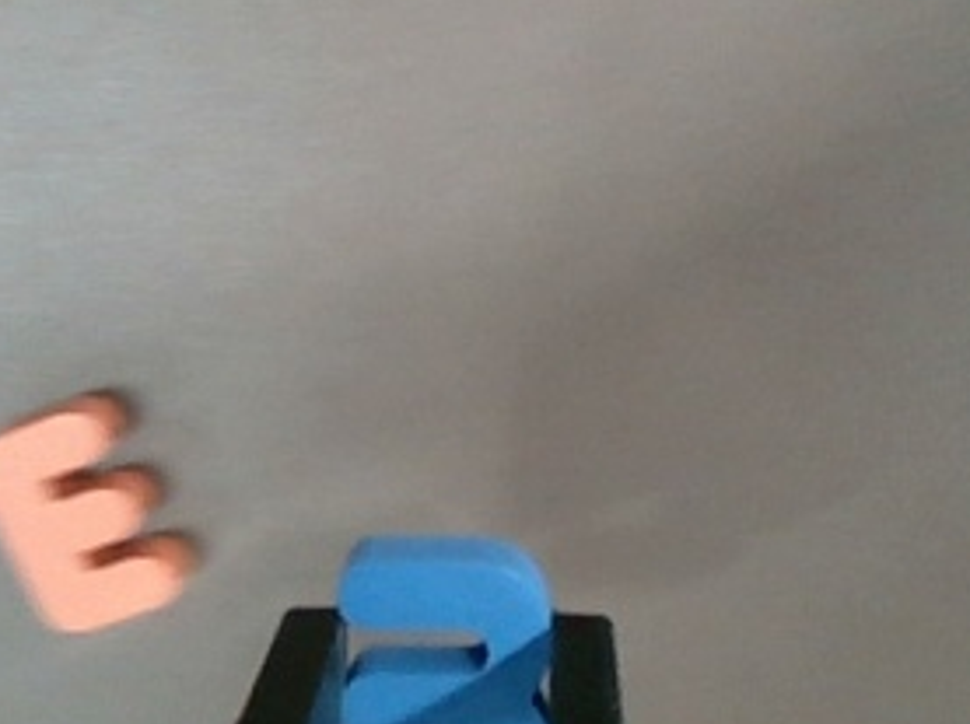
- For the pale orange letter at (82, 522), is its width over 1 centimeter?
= Yes.
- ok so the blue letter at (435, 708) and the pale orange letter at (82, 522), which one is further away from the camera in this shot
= pale orange letter
